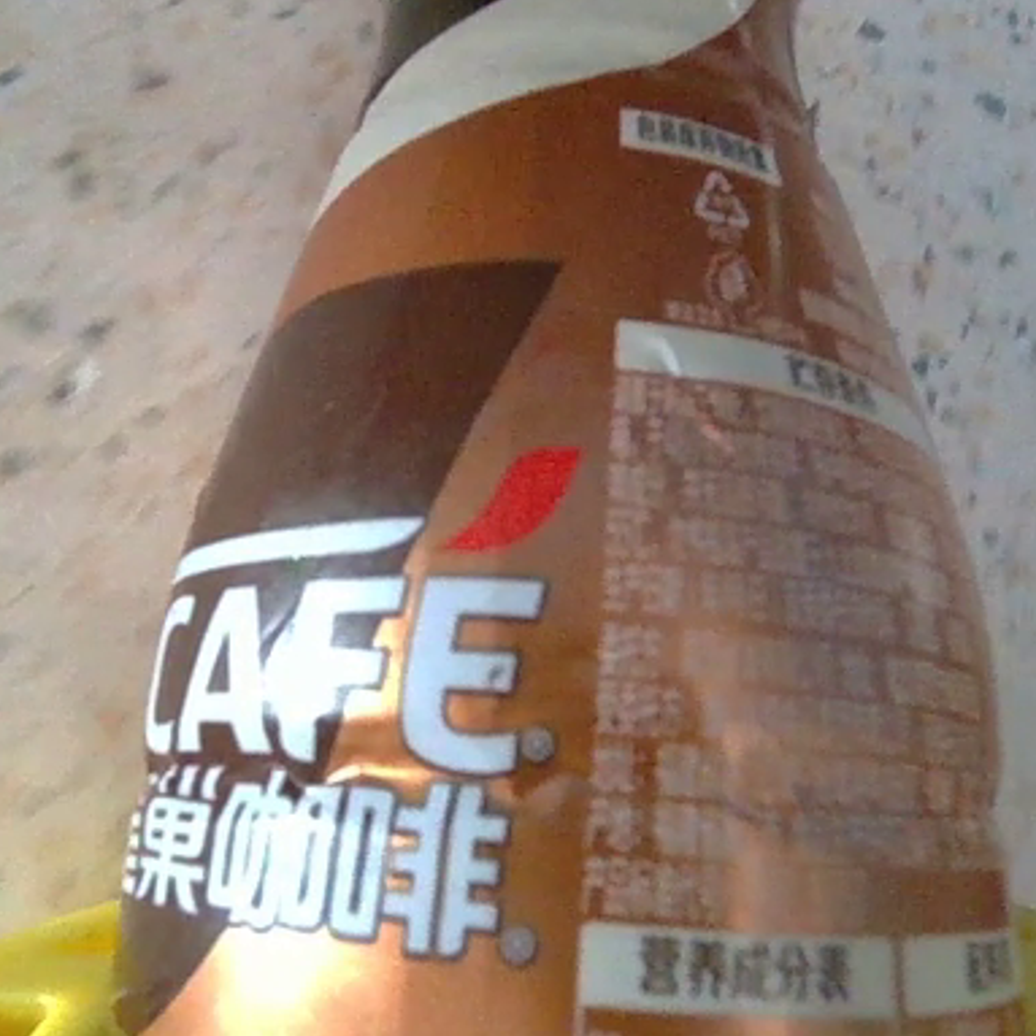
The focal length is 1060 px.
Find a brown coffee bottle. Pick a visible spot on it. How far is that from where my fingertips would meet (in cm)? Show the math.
Where the fingertips would meet: pixel (531, 937), depth ≈ 9.3 cm
Brown coffee bottle: pixel (593, 645), depth ≈ 5.5 cm
Ahead = object depth - fingertip depth = 5.5 - 9.3 = -3.8 cm
Right of the fingertips ≈ 0.3 cm
Down from the fingertips ≈ -2.9 cm
Distance = √(ahead² + right² + down²) = √((-3.8)² + 0.3² + (-2.9)²) = 4.8 cm
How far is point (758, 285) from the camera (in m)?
0.06
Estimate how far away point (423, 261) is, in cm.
6.5
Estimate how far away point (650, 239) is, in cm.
6.3
